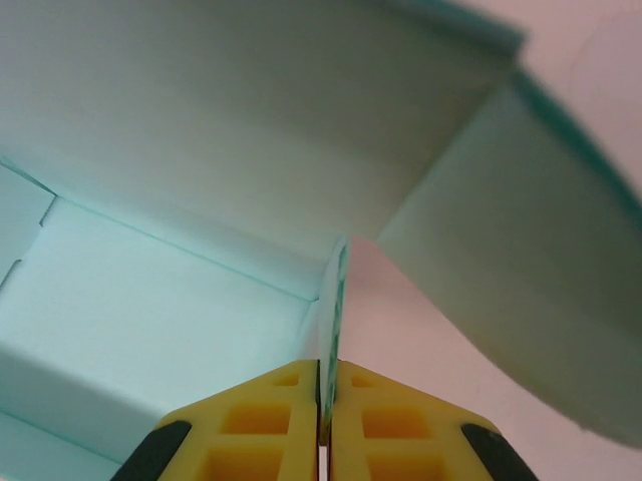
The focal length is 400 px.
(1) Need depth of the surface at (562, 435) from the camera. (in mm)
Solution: Around 205 millimetres
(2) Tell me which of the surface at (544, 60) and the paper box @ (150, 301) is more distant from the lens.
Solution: The surface at (544, 60)
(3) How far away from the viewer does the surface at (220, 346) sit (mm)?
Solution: Around 189 millimetres
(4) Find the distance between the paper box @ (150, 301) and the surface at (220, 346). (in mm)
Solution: Around 41 millimetres
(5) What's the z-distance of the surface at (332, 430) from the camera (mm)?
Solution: Around 62 millimetres
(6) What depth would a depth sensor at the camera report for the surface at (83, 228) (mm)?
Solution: Around 203 millimetres
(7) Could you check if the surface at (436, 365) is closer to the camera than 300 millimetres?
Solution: Yes
